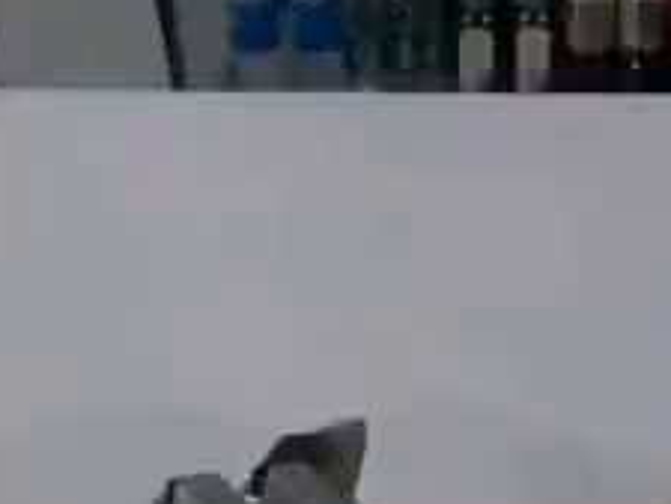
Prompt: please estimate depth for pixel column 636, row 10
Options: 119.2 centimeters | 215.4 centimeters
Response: 119.2 centimeters

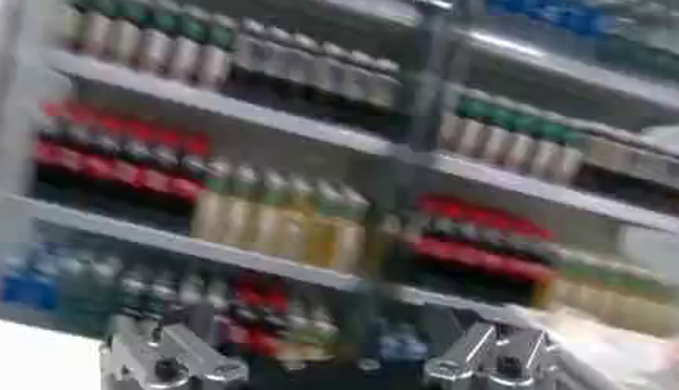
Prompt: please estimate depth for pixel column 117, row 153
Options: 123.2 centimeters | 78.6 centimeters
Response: 123.2 centimeters

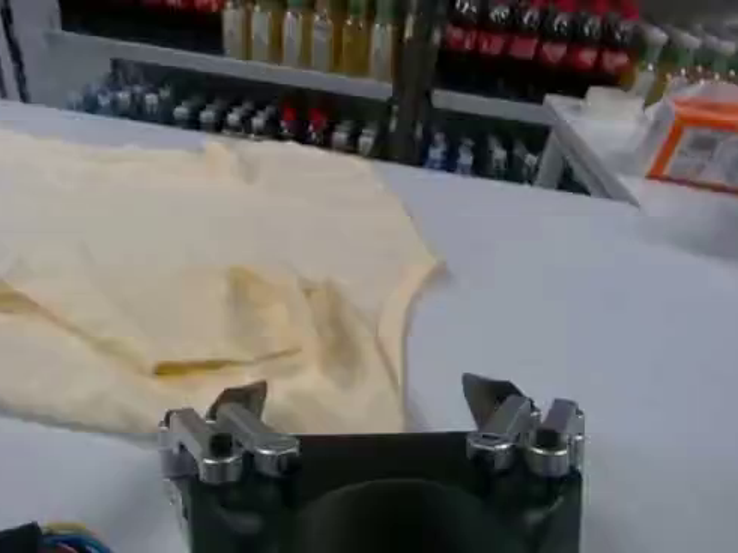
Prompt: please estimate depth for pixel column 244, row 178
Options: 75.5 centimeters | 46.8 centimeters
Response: 46.8 centimeters

